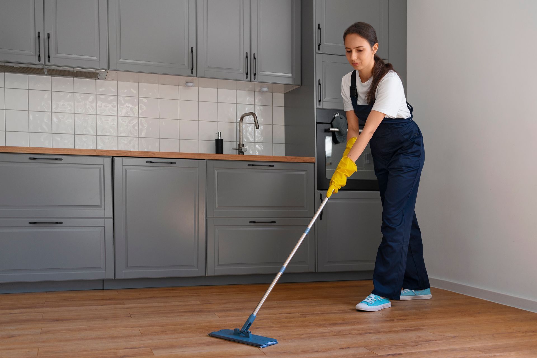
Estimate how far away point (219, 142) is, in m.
3.488
